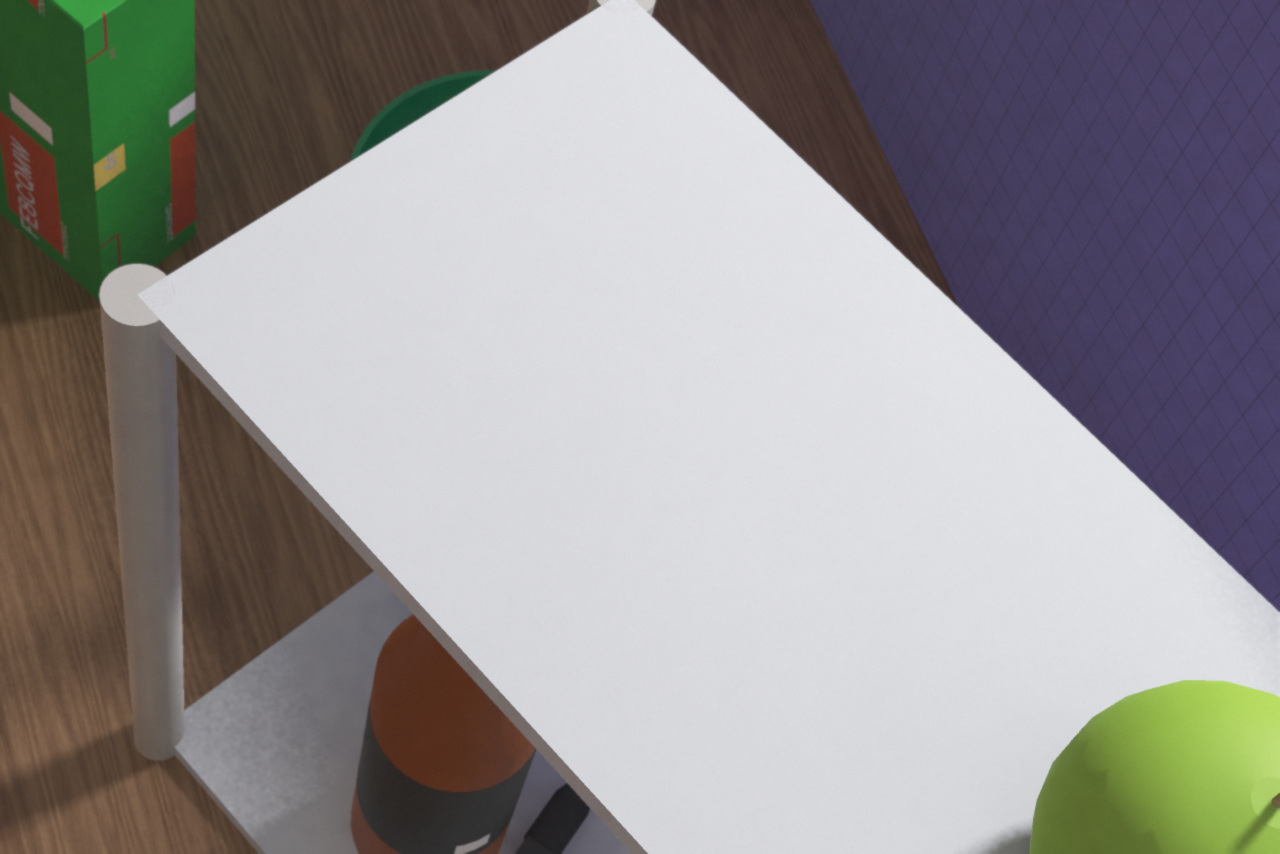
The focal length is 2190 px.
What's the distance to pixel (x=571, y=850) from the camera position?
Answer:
850 mm.
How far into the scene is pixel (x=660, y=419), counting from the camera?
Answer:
586 mm.
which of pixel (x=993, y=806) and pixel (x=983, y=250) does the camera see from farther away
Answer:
Pixel (x=983, y=250).
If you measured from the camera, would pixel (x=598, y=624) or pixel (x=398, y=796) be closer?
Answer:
Pixel (x=598, y=624).
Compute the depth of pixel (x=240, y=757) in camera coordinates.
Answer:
845 mm.
